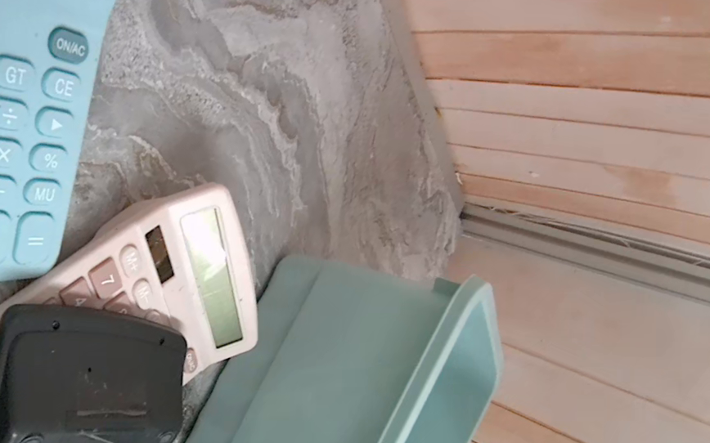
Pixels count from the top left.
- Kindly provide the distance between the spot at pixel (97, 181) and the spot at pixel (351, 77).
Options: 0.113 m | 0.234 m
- 0.234 m
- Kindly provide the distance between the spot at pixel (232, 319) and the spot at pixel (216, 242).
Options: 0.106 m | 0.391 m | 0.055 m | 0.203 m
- 0.055 m
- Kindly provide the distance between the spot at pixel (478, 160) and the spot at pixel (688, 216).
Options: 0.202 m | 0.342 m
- 0.202 m
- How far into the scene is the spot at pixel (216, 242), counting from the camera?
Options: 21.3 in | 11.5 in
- 11.5 in
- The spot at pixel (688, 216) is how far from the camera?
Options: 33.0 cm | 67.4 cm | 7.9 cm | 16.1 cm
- 67.4 cm
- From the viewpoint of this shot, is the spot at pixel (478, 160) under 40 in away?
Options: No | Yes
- Yes
